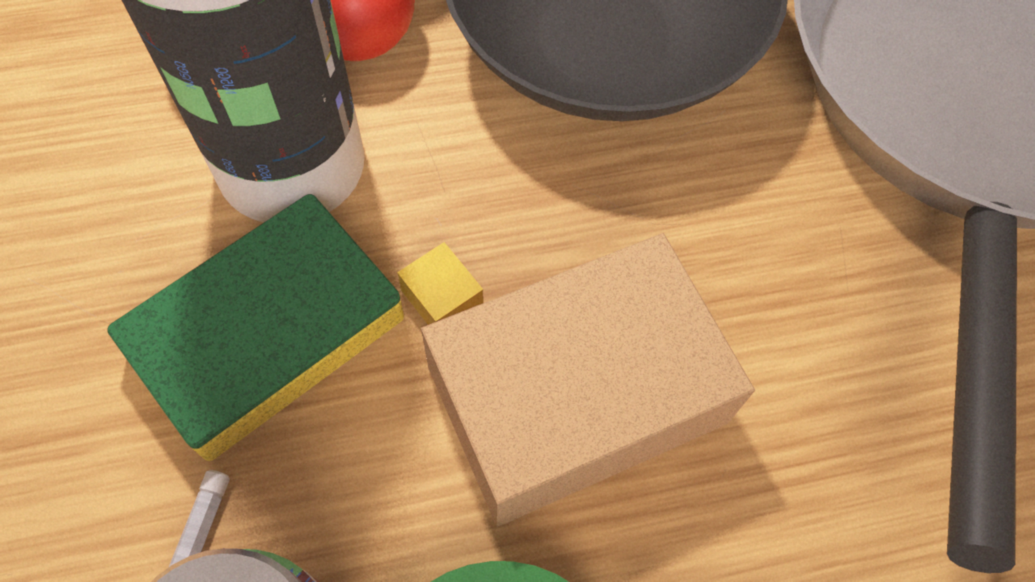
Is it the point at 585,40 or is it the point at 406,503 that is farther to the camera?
the point at 585,40

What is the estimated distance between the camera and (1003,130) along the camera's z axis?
0.476 meters

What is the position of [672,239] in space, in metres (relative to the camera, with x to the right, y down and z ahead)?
(0.077, -0.026, 0.447)

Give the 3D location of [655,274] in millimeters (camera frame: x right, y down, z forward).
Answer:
(59, -7, 383)

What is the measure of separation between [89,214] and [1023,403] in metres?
0.457

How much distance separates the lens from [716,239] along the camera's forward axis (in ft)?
1.468

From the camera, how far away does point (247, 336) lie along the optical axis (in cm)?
39.0

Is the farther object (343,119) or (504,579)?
(343,119)

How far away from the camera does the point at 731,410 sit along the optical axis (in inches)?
14.93

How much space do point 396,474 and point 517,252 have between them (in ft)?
0.402

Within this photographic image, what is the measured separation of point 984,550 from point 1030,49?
1.038 feet

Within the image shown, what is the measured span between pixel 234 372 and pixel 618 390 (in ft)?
0.537

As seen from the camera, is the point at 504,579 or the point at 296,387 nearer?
the point at 504,579

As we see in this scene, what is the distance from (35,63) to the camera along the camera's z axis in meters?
0.482

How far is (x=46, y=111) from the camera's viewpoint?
46.9 cm

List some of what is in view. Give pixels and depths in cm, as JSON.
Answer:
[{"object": "sponge", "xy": [257, 326], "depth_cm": 39.2}, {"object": "block", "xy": [439, 285], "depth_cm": 41.0}]

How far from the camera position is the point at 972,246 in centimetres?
40.1

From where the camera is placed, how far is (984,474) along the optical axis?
0.329 m
